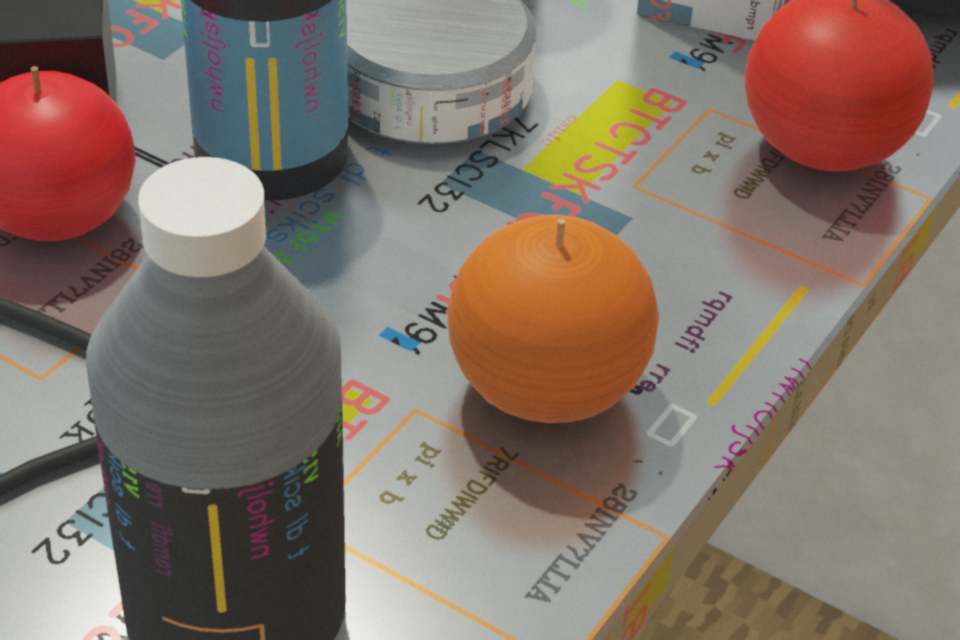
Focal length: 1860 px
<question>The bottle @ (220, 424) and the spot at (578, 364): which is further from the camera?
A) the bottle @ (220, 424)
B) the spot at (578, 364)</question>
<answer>B</answer>
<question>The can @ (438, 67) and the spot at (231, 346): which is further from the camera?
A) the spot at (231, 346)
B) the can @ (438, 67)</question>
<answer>B</answer>
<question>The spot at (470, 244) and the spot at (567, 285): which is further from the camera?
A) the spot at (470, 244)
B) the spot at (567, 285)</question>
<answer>A</answer>
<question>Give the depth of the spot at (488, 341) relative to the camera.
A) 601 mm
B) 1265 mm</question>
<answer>A</answer>
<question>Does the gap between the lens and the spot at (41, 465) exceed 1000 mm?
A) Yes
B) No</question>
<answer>B</answer>
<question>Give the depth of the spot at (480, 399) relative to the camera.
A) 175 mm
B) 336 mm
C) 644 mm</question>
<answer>C</answer>
